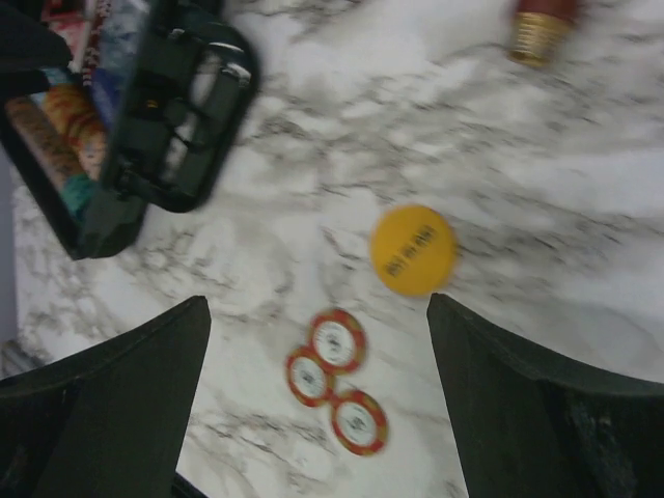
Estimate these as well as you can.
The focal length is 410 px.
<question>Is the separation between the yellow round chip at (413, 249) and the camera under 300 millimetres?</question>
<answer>Yes</answer>
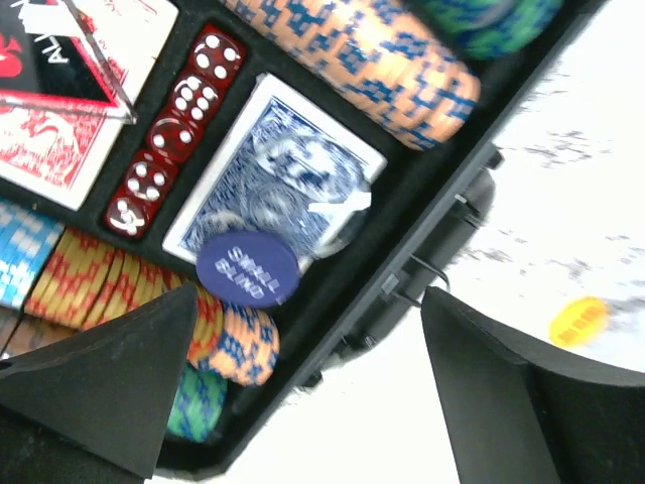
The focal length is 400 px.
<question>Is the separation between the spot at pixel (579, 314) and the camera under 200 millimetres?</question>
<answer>No</answer>
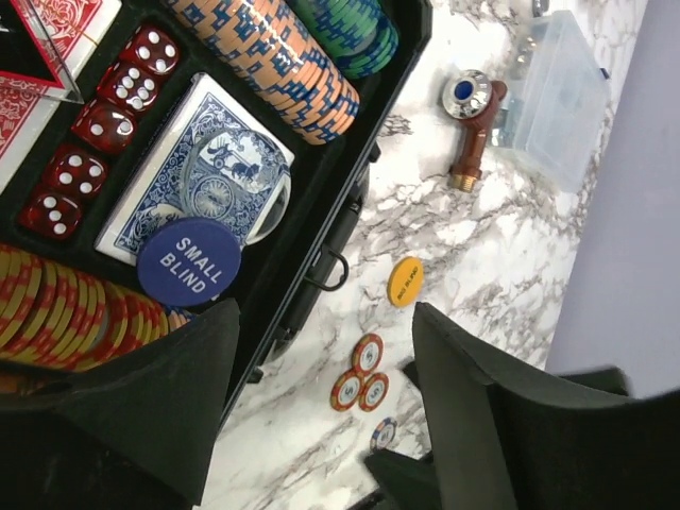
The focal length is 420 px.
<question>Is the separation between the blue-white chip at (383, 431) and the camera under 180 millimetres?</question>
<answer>No</answer>
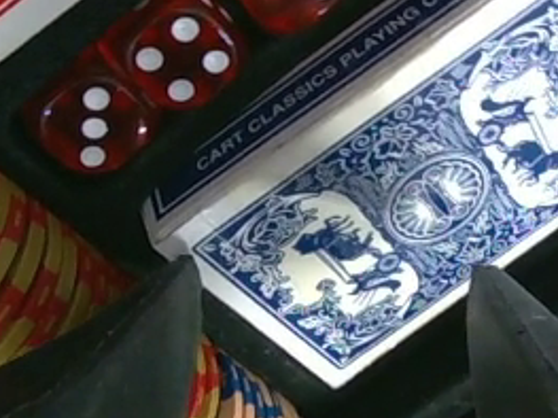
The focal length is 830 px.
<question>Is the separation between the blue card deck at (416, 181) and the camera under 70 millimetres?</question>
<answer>No</answer>
